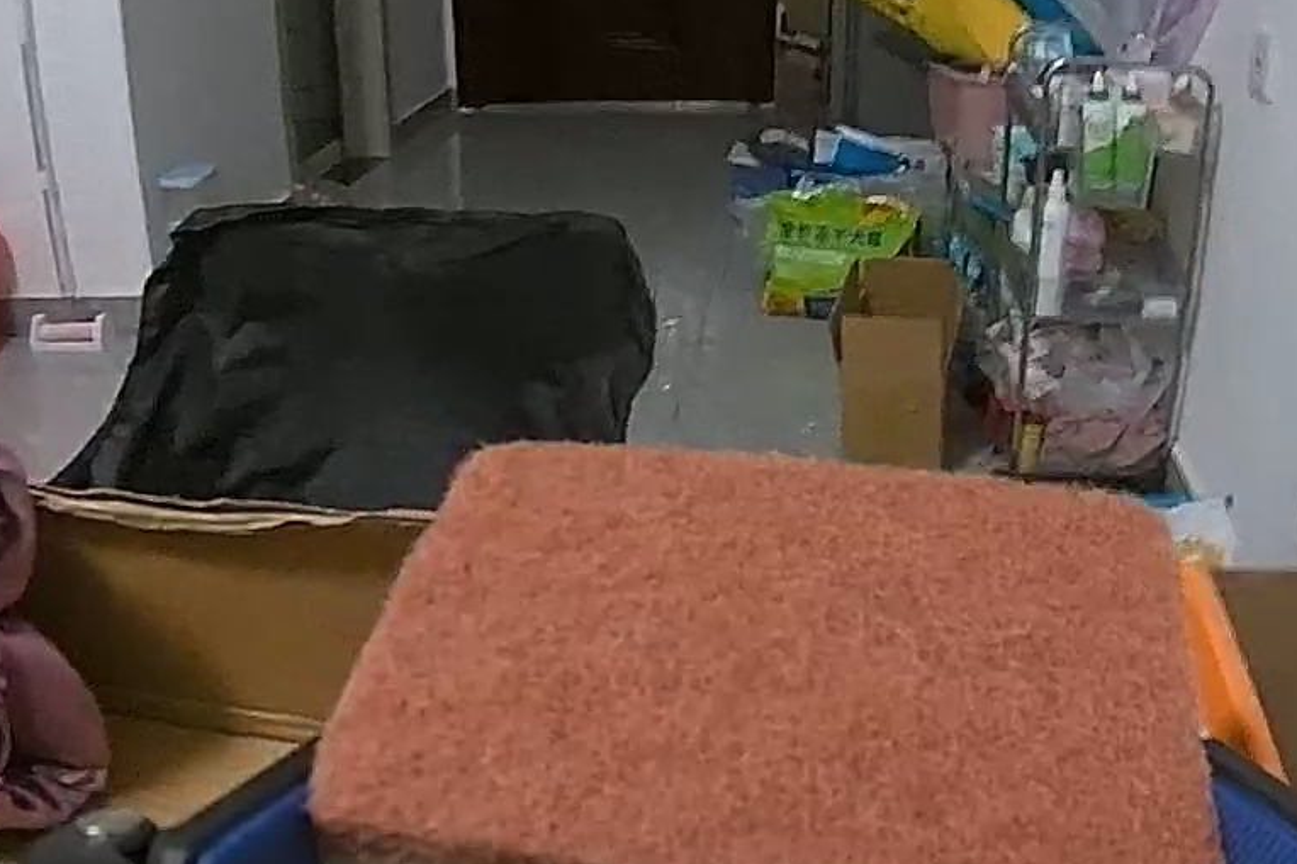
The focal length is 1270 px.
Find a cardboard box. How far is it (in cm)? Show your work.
Pixel: (900, 306)
Edges: (835, 353), (948, 365)
Apparent size = √((948 − 835)² + (365 − 353)²) = 114 px
Real size ≈ 17.0 cm
Distance = focal length × real size / apparent size = 1270 × 17.0 / 114 = 189.4 cm
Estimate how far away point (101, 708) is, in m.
0.295
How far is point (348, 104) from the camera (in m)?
3.605
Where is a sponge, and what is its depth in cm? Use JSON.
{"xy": [825, 751], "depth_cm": 11.8}
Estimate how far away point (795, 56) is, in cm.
417.2
